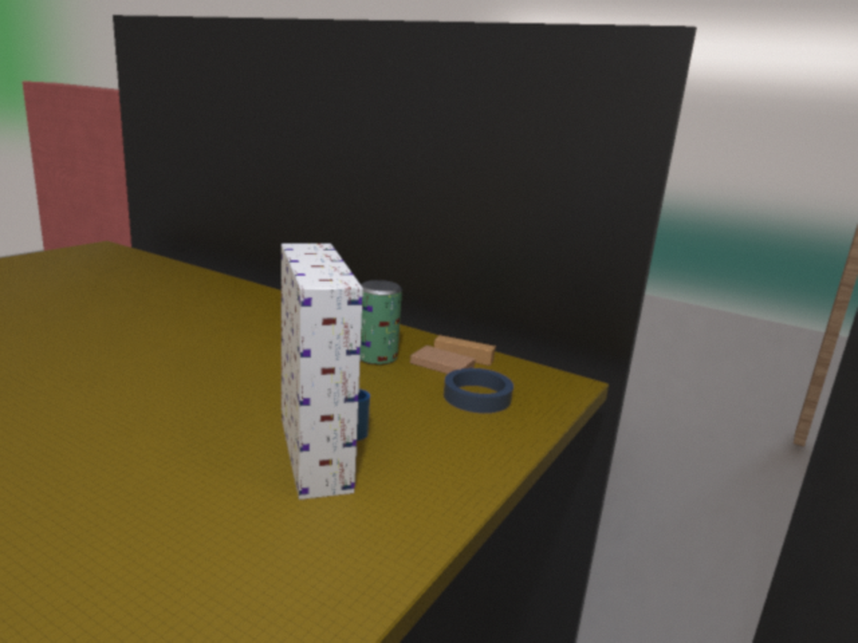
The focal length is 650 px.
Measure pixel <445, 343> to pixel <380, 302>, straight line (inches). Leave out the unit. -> 6
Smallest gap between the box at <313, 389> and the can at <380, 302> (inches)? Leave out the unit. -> 7
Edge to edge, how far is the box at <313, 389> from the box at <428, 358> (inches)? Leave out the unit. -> 9
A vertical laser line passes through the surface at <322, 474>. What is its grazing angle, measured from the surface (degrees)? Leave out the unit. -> 0
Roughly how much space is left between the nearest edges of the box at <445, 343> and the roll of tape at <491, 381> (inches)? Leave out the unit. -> 3
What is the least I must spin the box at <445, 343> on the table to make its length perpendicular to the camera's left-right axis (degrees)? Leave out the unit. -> 72
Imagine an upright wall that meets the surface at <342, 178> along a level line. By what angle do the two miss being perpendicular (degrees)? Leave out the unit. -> 90
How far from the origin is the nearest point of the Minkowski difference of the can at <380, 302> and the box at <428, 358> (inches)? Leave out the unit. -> 1
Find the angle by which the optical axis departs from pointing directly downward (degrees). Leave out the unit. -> 70
